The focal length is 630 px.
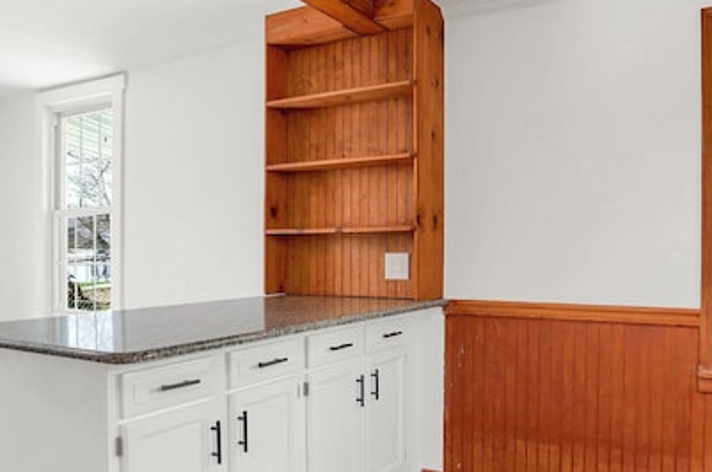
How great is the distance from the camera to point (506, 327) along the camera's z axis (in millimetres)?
3093

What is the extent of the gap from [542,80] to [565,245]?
0.81 metres

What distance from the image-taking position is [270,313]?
2623mm

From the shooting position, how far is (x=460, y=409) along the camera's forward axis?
10.5ft

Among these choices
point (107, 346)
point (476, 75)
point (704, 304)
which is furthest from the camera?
point (476, 75)

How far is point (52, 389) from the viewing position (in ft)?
6.08

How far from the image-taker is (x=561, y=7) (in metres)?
3.02

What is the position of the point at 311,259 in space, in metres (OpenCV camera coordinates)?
(-0.25, 0.14, 3.69)

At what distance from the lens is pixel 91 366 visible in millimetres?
1762

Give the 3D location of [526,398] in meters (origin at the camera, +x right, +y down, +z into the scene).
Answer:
(0.85, 0.81, 3.02)

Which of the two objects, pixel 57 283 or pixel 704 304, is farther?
pixel 57 283

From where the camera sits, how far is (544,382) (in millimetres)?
2974

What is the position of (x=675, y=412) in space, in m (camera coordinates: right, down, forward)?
(1.42, 0.79, 2.66)

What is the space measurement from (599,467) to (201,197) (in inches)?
113

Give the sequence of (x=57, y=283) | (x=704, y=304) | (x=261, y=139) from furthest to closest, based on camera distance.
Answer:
(x=57, y=283) > (x=261, y=139) > (x=704, y=304)

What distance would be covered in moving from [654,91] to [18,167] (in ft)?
16.0

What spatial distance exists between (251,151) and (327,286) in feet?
3.33

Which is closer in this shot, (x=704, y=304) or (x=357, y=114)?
(x=704, y=304)

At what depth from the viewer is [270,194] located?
3647 mm

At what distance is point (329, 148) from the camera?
3.63m

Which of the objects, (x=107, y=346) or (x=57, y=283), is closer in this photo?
(x=107, y=346)

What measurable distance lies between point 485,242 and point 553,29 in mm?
1081

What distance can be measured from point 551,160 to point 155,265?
277 cm
